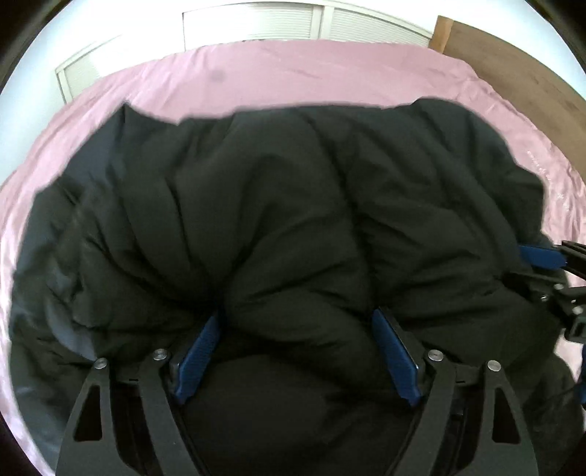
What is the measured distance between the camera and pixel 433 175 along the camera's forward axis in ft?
0.367

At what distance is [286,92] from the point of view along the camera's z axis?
1.052ft

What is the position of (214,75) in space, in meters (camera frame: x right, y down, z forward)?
(-0.178, -0.373, 0.359)

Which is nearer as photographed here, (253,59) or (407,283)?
(407,283)

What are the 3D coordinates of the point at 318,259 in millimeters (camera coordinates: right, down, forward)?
(10, 5, 102)

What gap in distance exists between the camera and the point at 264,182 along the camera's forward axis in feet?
0.345

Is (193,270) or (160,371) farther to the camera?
(193,270)

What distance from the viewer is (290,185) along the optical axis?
10.6cm

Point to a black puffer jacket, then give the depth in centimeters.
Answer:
[293,201], 10.6 centimeters

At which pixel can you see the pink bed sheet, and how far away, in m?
[293,73], 0.380 m

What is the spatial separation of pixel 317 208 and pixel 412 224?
0.051m

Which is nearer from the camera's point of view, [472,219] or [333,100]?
[472,219]

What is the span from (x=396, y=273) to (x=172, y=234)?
11.4 centimetres

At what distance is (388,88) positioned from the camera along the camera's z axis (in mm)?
387

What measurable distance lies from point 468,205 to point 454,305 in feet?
0.200

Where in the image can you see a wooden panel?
[512,73]

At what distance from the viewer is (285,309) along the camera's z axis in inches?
3.71

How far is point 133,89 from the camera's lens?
35.6cm

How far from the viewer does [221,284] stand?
104 millimetres

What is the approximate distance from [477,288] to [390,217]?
0.067 m
